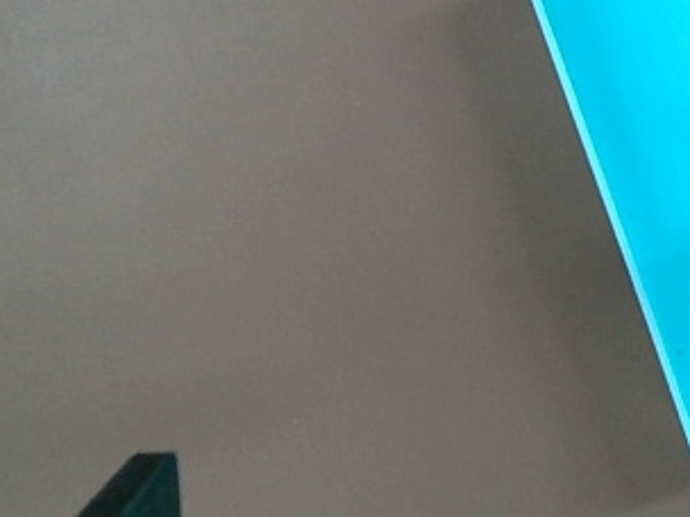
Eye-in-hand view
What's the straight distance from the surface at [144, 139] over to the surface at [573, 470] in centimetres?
33.2 cm.
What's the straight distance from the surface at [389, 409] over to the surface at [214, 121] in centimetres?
20.6 cm.
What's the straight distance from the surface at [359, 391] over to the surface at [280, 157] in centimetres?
15.3 cm.
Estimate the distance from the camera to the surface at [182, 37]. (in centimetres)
52.9 cm.
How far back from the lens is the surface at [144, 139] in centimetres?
54.9 cm.
